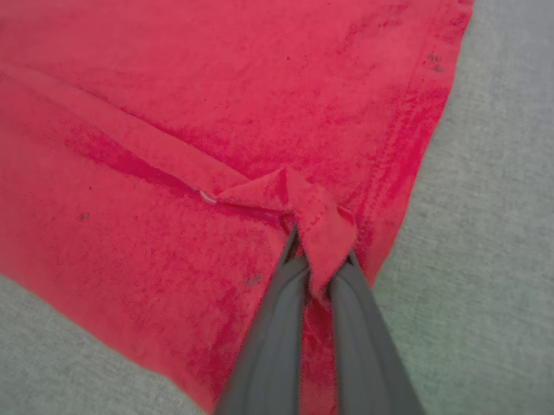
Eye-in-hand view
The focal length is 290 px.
Prompt: Is point 84,29 further back in the scene than point 237,154?
Response: Yep

Prompt: What is the distance between point 482,189 and point 190,251, measured point to point? Roughly is fine.
Response: 13 cm

Prompt: What distance is there between point 176,170 and point 84,29? Roughly is fine.
Response: 11 cm

Prompt: How far away from the viewer does point 482,189 sit? Roughly is fine.
Response: 11 cm

Prompt: How far is point 190,251 from where the picture was taken? Roughly is fine.
Response: 12 cm

Prompt: What is the Euclidean distance between point 141,329 and point 513,51? Roughly is fine.
Response: 22 cm

Prompt: What's the camera depth reading for point 513,51? Roughly is fine.
Response: 13 cm

Prompt: What's the depth of point 176,170 in this frame? Roughly is fine.
Response: 13 cm

